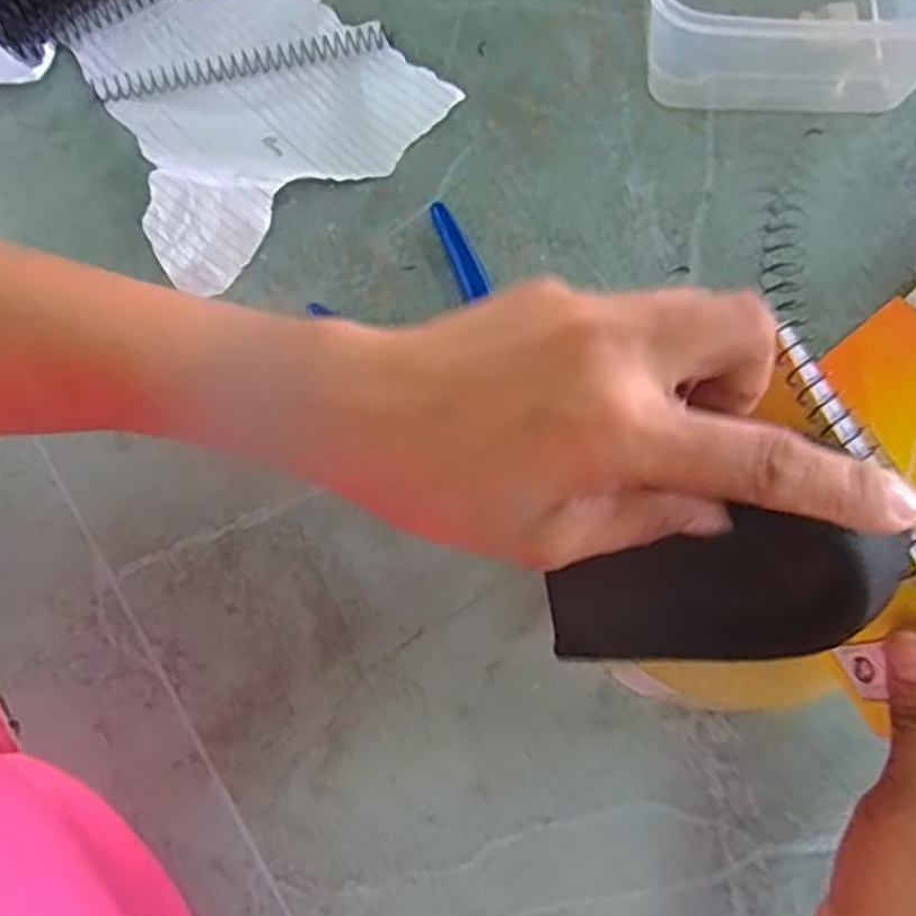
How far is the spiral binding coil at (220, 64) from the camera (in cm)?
44.6
